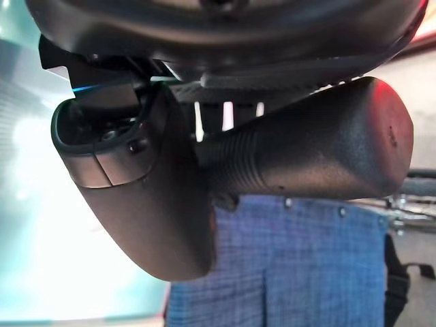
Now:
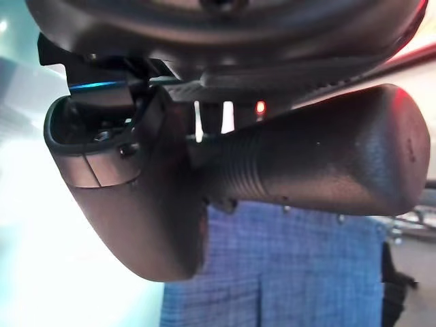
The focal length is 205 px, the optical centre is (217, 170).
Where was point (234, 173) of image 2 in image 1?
moved
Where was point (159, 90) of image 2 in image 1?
on the gripper
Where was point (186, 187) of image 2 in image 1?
moved
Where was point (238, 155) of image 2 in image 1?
moved
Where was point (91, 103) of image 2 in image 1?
on the gripper
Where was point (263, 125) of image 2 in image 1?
on the gripper
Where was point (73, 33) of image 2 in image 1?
on the gripper
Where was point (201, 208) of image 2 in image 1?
on the gripper
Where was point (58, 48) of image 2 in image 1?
on the gripper
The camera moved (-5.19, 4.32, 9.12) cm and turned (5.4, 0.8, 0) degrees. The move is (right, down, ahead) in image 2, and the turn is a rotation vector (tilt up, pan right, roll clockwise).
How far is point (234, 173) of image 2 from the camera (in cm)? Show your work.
In image 1: it moved, so can't triangulate
Estimated depth ≈ 7.3 cm
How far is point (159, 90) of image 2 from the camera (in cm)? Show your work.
In image 1: it moves with the camera, so can't triangulate
Estimated depth ≈ 6.3 cm
